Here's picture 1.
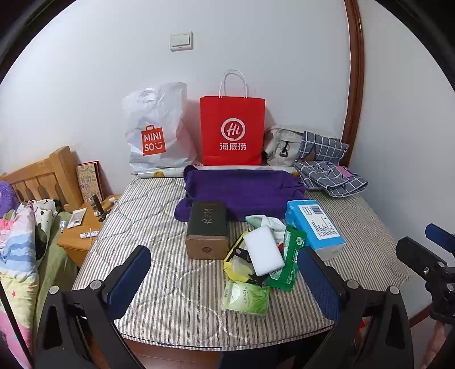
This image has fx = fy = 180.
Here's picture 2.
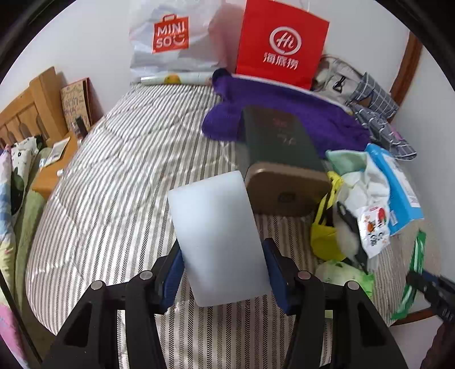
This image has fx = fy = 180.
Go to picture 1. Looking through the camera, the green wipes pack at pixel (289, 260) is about 29.4 cm away.
